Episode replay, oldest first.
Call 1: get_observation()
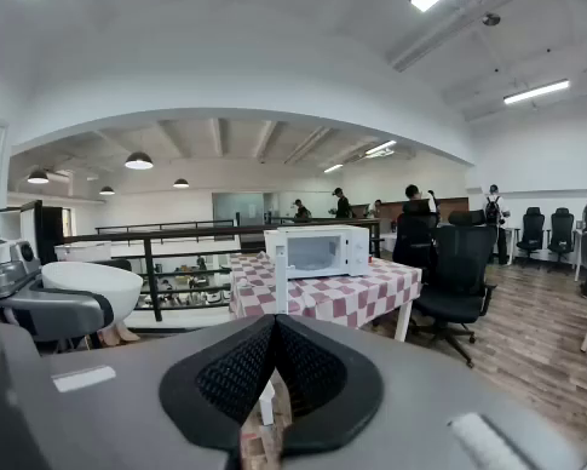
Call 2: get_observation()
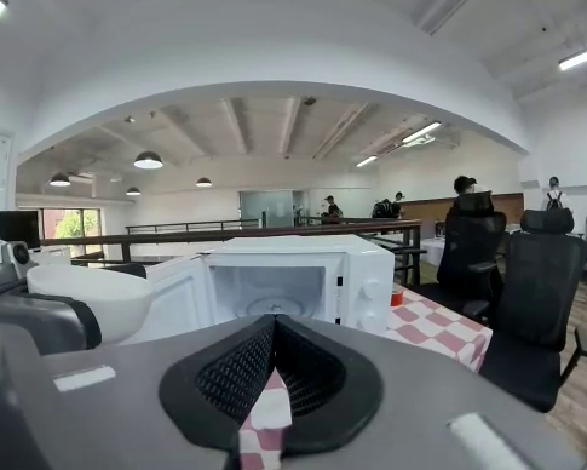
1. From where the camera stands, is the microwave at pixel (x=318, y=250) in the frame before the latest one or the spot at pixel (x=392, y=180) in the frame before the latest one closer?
The microwave at pixel (x=318, y=250) in the frame before the latest one is nearer.
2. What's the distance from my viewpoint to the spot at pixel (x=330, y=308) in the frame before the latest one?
The camera is 0.72 meters from the spot at pixel (x=330, y=308) in the frame before the latest one.
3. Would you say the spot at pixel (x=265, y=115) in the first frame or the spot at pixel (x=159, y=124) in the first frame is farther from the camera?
The spot at pixel (x=159, y=124) in the first frame is the farther one.
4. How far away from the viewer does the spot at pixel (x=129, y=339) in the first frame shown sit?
It's 1.14 meters away.
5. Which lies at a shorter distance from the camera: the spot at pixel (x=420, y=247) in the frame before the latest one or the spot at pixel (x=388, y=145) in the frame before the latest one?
That's the spot at pixel (x=420, y=247) in the frame before the latest one.
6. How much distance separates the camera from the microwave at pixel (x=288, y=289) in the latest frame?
The depth is 0.66 meters.
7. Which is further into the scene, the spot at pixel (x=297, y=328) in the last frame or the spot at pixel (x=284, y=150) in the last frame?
My answer is the spot at pixel (x=284, y=150) in the last frame.
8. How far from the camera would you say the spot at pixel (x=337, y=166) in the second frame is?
About 5.25 meters from the camera.
